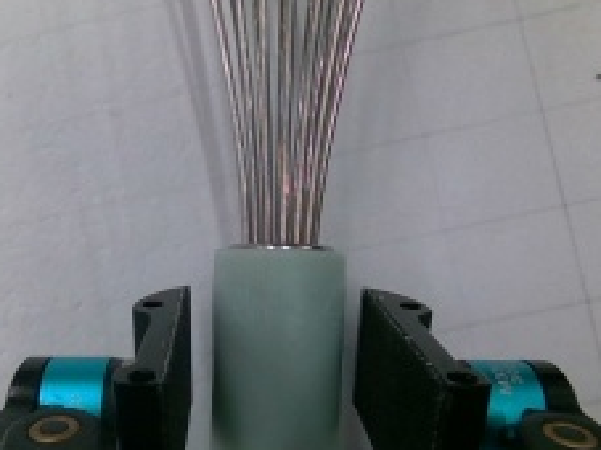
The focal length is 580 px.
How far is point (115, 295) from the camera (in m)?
0.12
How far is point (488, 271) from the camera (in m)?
0.11
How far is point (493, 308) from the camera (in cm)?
11.3
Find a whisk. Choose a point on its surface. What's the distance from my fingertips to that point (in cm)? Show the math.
Where the fingertips would meet: at (268, 348), depth ≈ 11.4 cm
Whisk: at (284, 30), depth ≈ 9.7 cm
Forward = object depth − fingertip depth = 9.7 − 11.4 = -1.7 cm
Right of the fingertips ≈ 0.1 cm
Down from the fingertips ≈ -5.5 cm
Distance = √(forward² + right² + down²) = √((-1.7)² + 0.1² + (-5.5)²) = 5.8 cm
